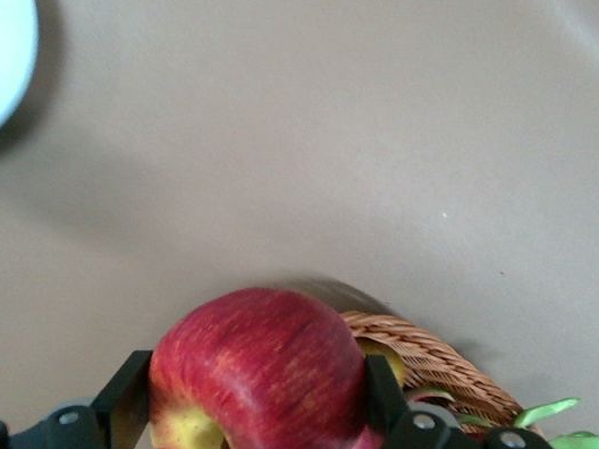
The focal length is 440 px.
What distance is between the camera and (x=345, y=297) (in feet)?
1.282

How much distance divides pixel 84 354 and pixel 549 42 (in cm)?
46.9

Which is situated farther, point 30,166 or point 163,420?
point 30,166

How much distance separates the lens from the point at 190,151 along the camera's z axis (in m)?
0.342

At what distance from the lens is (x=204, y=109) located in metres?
0.337

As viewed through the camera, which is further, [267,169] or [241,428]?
[267,169]

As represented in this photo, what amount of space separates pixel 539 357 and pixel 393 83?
304 millimetres

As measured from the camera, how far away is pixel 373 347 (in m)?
0.348

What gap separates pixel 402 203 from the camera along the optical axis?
379 mm

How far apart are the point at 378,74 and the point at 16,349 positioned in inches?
14.69

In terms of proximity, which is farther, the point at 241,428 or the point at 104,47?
the point at 104,47

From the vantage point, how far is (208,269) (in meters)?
0.366

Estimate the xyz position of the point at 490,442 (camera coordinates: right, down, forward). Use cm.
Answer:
(4.5, 5.1, 10.4)

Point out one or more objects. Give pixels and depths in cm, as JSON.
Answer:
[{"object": "apple", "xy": [259, 388], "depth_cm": 11.5}]

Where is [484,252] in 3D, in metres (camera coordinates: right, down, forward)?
(0.167, 0.025, 0.402)

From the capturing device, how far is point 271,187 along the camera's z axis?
1.177ft

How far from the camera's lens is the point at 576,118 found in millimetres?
385

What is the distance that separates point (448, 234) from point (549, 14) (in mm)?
197
